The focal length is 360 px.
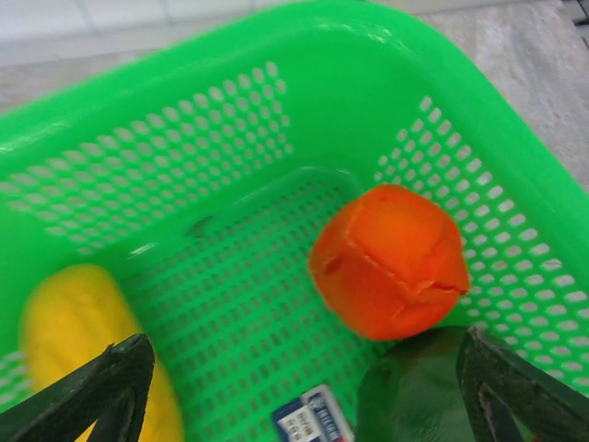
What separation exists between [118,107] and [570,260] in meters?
0.19

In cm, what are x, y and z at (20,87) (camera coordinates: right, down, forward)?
(-19.6, -9.4, 25.2)

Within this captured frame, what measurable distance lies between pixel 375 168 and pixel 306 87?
0.07 metres

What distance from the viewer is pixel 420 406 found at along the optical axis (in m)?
0.14

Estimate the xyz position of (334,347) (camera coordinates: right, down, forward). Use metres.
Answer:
(0.021, 0.071, 0.203)

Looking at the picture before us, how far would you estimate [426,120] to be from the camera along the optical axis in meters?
0.17

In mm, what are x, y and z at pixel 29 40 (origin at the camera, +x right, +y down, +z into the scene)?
(-213, -144, 283)

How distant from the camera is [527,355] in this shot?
17.4 cm

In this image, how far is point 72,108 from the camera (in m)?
0.14

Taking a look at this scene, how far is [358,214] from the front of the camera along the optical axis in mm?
161

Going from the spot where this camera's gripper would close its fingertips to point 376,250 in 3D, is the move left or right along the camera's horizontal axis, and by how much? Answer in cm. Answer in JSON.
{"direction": "right", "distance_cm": 3.1}

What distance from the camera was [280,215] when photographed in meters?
0.23

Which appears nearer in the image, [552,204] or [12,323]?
[552,204]

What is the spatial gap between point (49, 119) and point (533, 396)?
0.567 ft

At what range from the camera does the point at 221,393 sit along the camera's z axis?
19.2 centimetres

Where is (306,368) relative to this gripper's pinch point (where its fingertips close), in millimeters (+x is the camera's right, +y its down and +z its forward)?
(2, 47, 104)

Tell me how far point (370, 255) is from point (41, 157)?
140mm

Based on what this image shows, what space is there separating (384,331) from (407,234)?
0.143 feet

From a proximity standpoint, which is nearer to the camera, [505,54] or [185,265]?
[185,265]

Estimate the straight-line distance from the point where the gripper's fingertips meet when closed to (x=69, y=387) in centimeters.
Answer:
5.3

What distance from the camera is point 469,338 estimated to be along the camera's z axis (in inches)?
3.46

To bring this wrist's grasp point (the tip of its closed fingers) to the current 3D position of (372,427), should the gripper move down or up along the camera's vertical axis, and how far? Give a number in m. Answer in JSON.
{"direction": "down", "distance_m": 0.054}

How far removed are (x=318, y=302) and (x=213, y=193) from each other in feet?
0.29

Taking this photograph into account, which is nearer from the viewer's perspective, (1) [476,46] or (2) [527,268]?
(2) [527,268]

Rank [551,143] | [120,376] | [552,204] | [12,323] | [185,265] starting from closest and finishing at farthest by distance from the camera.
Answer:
[120,376] < [552,204] < [12,323] < [185,265] < [551,143]

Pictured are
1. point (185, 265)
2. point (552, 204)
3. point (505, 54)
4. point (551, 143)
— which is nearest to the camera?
point (552, 204)

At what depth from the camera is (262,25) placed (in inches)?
6.19
